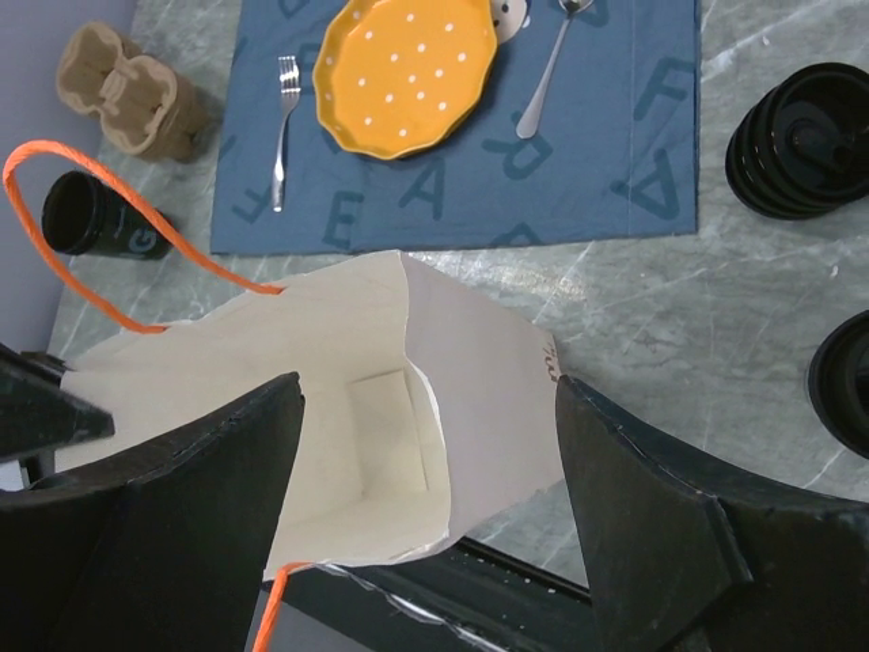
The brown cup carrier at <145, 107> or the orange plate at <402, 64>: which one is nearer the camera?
The orange plate
